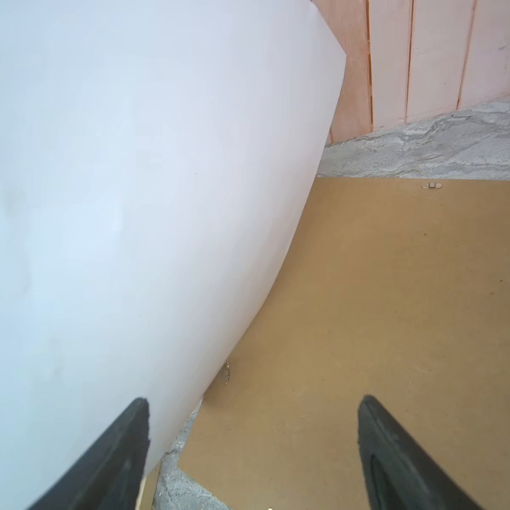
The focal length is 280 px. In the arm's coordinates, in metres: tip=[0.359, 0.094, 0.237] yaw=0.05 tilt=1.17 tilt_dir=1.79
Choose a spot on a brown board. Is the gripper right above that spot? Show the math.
Brown board: at (403, 312)
Going straight down, the gripper lands at: (342, 460)
Gap right in the picture ≈ 0.089 m
Gap up in the picture ≈ 0.118 m
Picture right, in the arm's axes = (cos(yaw), sin(yaw)) = (cos(0.05), sin(0.05)) = (0.999, 0.050)
Picture up, in the arm's axes = (-sin(yaw), cos(yaw)) = (-0.050, 0.999)
Move = gap right × picture right + gap up × picture up = 0.089 × (0.999, 0.050) + 0.118 × (-0.050, 0.999) = (0.083, 0.122) m
Goal = tip + move = (0.359, 0.094) + (0.083, 0.122) = (0.442, 0.216) m
Distance to move = √(0.083² + 0.122²) = 0.148 m
Lined up (within 0.02 m)? 0.148 ≥ 0.02, so no
